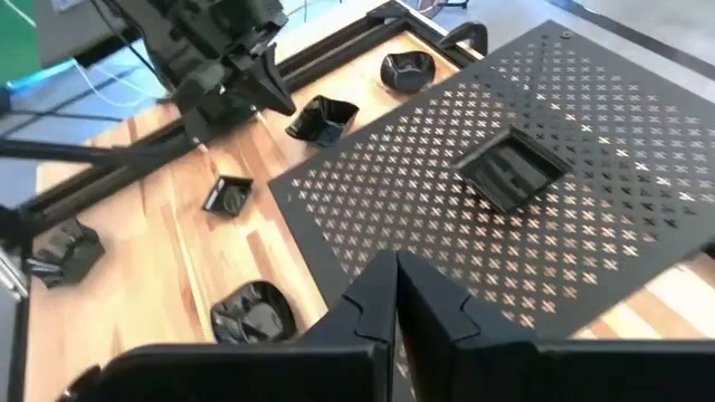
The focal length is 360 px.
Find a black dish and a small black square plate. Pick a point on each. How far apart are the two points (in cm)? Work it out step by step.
Black dish: at (408, 68), depth: about 56.2 cm
Small black square plate: at (509, 168), depth: about 27.5 cm
Difference in the image plane: about 18.6 cm
Depth difference = 56.2 - 27.5 = 28.7 cm
Straight-line distance = sqrt(difference in the image plane^2 + depth difference^2) = sqrt(18.6^2 + 28.7^2) = 34.2 cm
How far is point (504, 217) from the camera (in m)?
0.259
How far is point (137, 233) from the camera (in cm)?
53.6
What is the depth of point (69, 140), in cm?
221.3
